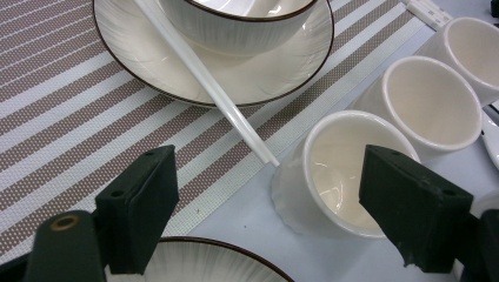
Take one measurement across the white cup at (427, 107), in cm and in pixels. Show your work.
Physical span ≈ 6.1 cm
Opposite edges: (383, 74), (472, 141)
Apparent span = √((472 − 383)² + (141 − 74)²) = 111 px
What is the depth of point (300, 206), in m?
0.130
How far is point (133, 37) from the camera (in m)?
0.195
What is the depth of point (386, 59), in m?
0.249
